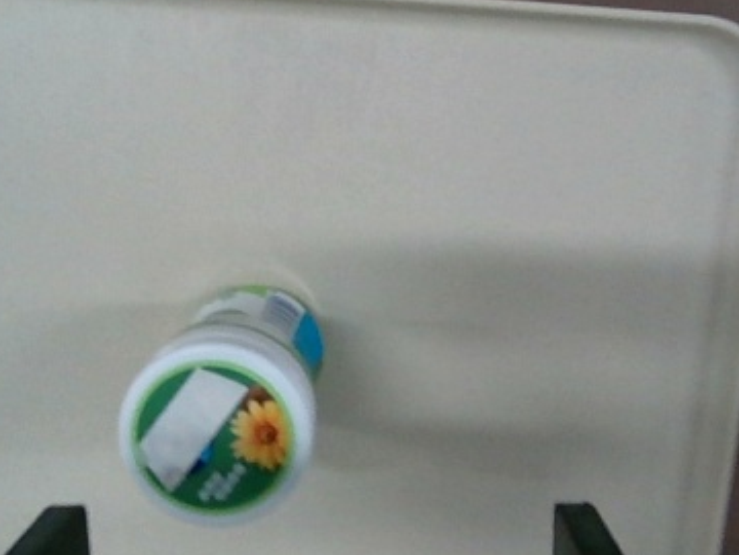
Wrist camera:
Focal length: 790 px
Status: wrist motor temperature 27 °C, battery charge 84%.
Could you work out the distance between the green gum @ 222,410 and the spot at 354,321?
Around 0.105 m.
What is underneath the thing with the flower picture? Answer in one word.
Tray
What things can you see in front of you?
I can see a small round container with a white-rimmed green lid, a pale tray, and the dark tips of my gripper.
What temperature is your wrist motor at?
My wrist motor is at 27 °C.
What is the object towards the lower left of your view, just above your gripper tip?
It is a small round container with a white-rimmed green lid that has a yellow-orange flower on it.
